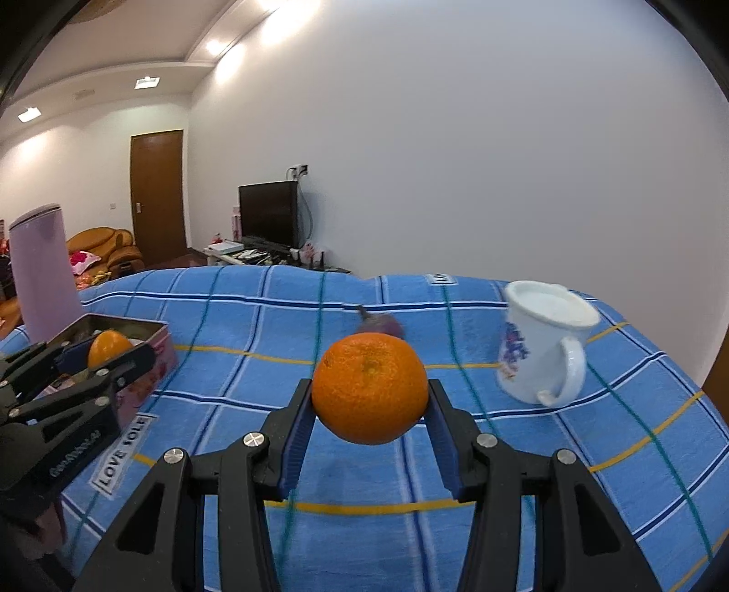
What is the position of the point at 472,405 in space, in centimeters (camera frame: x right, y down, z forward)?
(9.5, 8.4, 23.5)

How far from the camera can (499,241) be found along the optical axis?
1071mm

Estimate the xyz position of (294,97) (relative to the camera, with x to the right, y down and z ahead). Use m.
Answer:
(-0.533, -1.549, 1.512)

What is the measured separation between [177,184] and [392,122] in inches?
148.96

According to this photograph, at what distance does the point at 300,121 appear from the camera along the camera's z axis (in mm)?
1548

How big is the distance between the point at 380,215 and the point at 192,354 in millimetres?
1298

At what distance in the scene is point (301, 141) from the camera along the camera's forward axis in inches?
63.07

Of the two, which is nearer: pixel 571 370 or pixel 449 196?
pixel 571 370

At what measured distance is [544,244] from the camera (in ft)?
3.10

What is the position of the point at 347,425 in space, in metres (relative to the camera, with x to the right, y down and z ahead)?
(-0.008, 0.040, 0.094)

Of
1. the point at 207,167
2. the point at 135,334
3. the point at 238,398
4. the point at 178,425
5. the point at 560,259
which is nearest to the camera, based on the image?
the point at 178,425

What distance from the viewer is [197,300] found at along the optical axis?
33.5 centimetres

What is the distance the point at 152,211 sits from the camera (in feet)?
9.98

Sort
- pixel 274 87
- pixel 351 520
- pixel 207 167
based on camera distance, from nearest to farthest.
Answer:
pixel 351 520
pixel 274 87
pixel 207 167

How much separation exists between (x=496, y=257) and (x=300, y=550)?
3.975ft

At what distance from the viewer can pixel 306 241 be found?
1.83m

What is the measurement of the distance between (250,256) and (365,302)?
5.914ft

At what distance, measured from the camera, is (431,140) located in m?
1.10

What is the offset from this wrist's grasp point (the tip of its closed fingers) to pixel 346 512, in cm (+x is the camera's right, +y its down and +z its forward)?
(-1.5, 8.8, 1.3)

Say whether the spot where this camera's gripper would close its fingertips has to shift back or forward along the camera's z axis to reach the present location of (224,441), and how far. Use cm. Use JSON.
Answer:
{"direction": "forward", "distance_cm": 5.0}

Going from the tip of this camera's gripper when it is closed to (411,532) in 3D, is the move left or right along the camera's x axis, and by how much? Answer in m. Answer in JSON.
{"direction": "right", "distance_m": 0.025}

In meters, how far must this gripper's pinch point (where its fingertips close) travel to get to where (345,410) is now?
0.04

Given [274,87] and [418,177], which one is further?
[274,87]

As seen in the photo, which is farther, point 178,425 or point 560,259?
point 560,259

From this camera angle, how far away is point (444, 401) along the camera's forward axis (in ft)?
0.31

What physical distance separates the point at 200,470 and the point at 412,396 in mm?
76

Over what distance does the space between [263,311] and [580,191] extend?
44.83 inches
